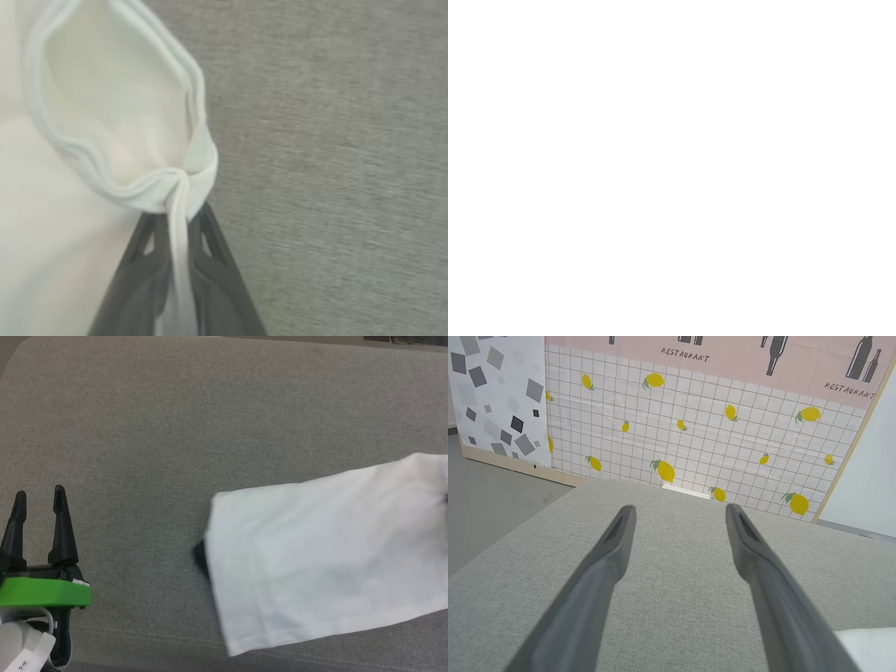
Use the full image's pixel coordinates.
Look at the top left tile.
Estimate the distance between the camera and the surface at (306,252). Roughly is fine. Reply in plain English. Measured from the camera, the surface at (306,252) is 14 cm away.
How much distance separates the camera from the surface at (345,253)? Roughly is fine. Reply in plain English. The picture puts the surface at (345,253) at a depth of 14 cm.
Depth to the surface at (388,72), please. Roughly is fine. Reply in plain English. Measured from the camera, the surface at (388,72) is 15 cm away.
